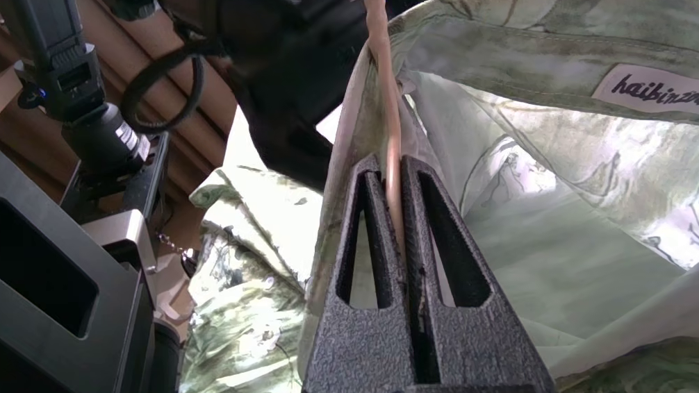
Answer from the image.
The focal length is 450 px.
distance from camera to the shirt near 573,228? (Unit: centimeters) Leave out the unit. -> 29.7
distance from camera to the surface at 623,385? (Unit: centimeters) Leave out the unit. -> 23.3
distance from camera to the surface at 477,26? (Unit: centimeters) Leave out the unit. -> 13.8
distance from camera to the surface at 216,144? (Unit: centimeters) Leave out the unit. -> 165.3
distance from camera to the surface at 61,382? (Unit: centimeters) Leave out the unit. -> 38.3
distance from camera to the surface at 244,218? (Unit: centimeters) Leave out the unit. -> 51.5
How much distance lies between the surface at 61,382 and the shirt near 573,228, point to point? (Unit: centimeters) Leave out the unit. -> 42.5
